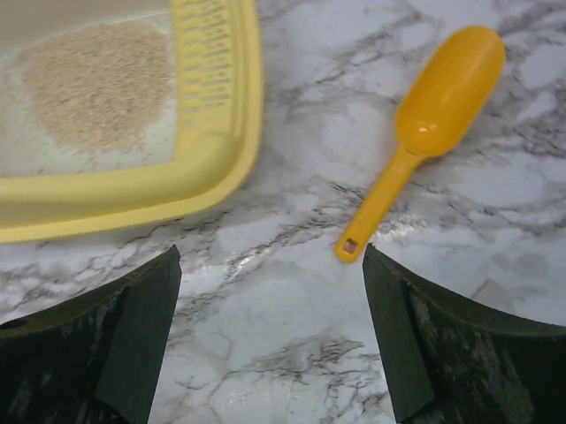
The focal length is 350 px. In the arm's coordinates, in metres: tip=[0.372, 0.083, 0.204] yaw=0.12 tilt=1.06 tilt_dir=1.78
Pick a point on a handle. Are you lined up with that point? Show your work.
Handle: at (395, 176)
Where the gripper would land, going straight down: (313, 269)
Error right in the image: about 0.077 m
Error up in the image: about 0.076 m
Image right, in the arm's axes = (cos(yaw), sin(yaw)) = (cos(0.12), sin(0.12)) = (0.993, 0.120)
Image up, in the arm's axes = (-sin(yaw), cos(yaw)) = (-0.120, 0.993)
Move = error right * image right + error up * image up = 0.077 * (0.993, 0.120) + 0.076 * (-0.120, 0.993) = (0.067, 0.085) m
New position = tip + move = (0.372, 0.083) + (0.067, 0.085) = (0.439, 0.168) m
Distance to move = sqrt(0.067^2 + 0.085^2) = 0.108 m
Lined up (within 0.02 m)? 0.108 >= 0.02, so no
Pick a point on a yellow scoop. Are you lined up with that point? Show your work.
Yellow scoop: at (437, 112)
Where the gripper would land, going straight down: (313, 269)
Error right in the image: about 0.112 m
Error up in the image: about 0.126 m
Image right, in the arm's axes = (cos(yaw), sin(yaw)) = (cos(0.12), sin(0.12)) = (0.993, 0.120)
Image up, in the arm's axes = (-sin(yaw), cos(yaw)) = (-0.120, 0.993)
Move = error right * image right + error up * image up = 0.112 * (0.993, 0.120) + 0.126 * (-0.120, 0.993) = (0.096, 0.139) m
New position = tip + move = (0.372, 0.083) + (0.096, 0.139) = (0.468, 0.222) m
Distance to move = sqrt(0.096^2 + 0.139^2) = 0.169 m
Lined up (within 0.02 m)? 0.169 >= 0.02, so no
